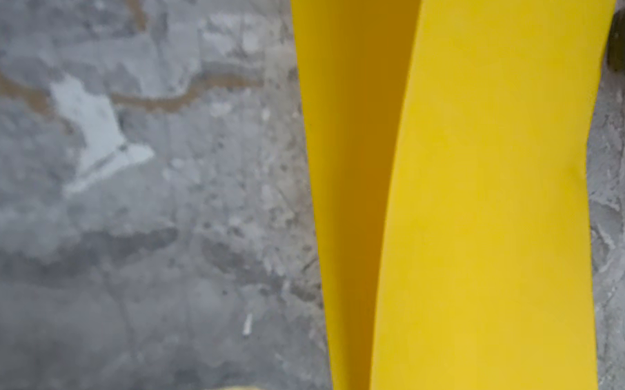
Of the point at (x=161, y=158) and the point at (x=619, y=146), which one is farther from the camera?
the point at (x=619, y=146)

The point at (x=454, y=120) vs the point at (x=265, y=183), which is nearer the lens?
the point at (x=265, y=183)

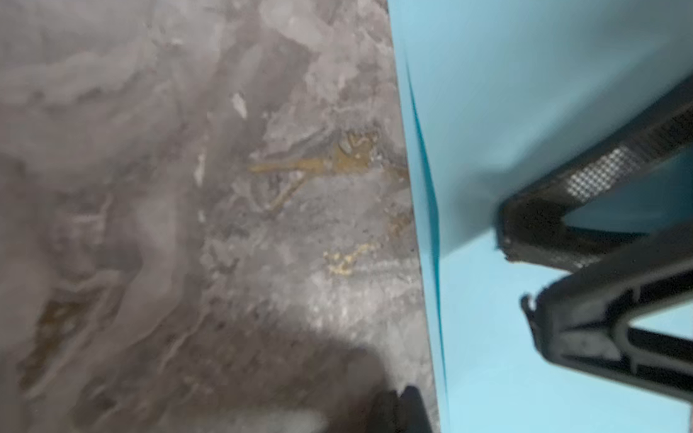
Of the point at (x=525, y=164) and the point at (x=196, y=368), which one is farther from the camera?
the point at (x=525, y=164)

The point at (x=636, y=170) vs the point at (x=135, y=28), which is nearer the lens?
the point at (x=135, y=28)

